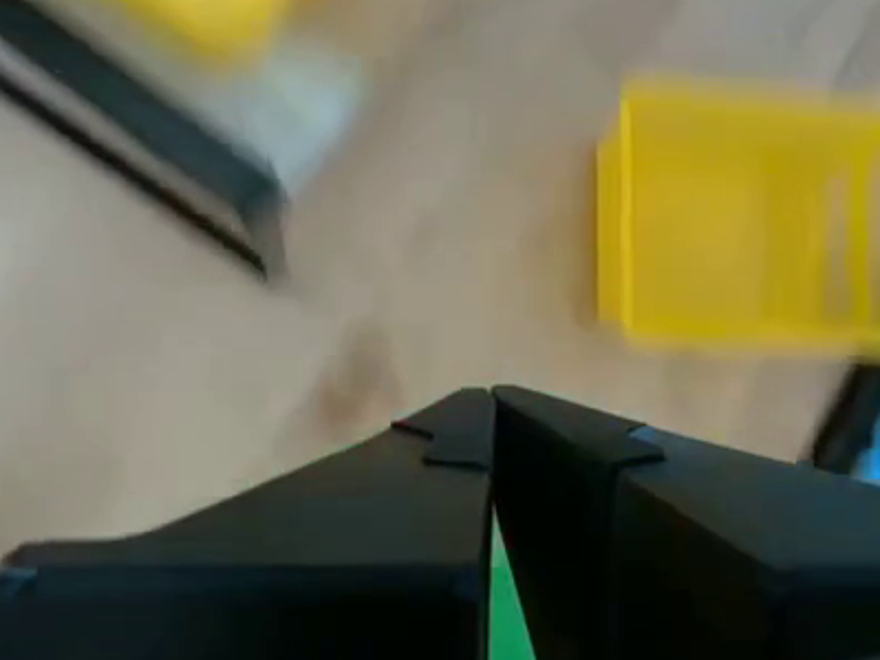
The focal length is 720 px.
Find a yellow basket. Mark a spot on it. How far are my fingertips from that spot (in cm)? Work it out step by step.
Where the fingertips would meet: at (480, 426), depth ≈ 11.0 cm
Yellow basket: at (764, 204), depth ≈ 38.5 cm
Ahead = object depth - fingertip depth = 38.5 - 11.0 = 27.5 cm
Right of the fingertips ≈ 18.0 cm
Down from the fingertips ≈ -7.2 cm
Distance = √(ahead² + right² + down²) = √(27.5² + 18.0² + (-7.2)²) = 33.6 cm
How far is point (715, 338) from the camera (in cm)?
31.6
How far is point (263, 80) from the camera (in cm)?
33.7
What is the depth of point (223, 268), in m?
0.331
